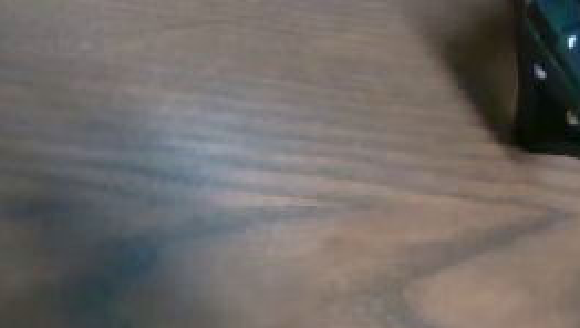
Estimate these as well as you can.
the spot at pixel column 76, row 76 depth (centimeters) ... 27.1
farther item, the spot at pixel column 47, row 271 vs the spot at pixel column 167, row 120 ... spot at pixel column 167, row 120
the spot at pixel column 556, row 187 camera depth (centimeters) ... 32.7
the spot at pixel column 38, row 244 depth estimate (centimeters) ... 23.9
